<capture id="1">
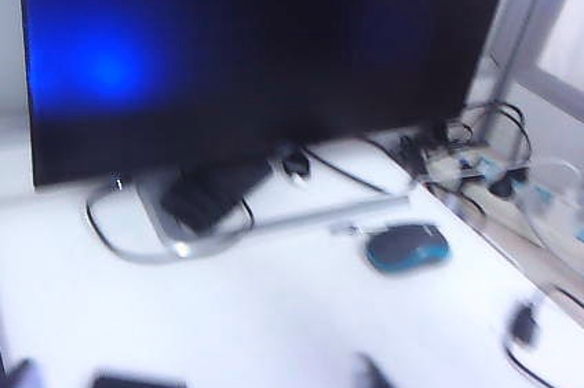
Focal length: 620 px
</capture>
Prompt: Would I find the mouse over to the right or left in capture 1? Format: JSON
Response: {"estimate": "right"}

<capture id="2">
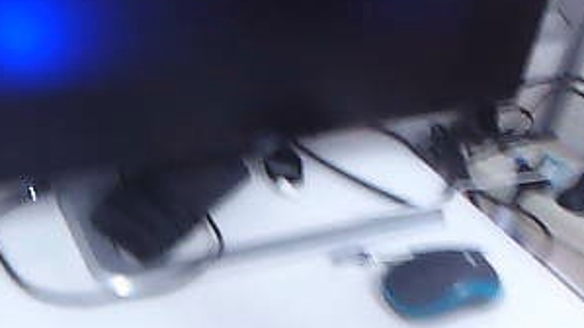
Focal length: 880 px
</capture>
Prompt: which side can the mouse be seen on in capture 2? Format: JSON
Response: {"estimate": "right"}

